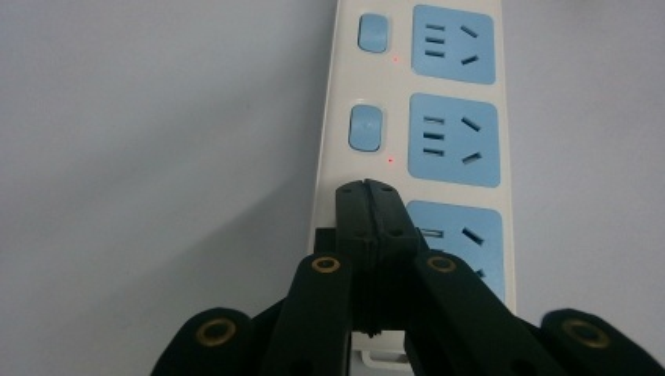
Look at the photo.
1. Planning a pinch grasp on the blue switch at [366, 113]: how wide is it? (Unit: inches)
0.4 inches
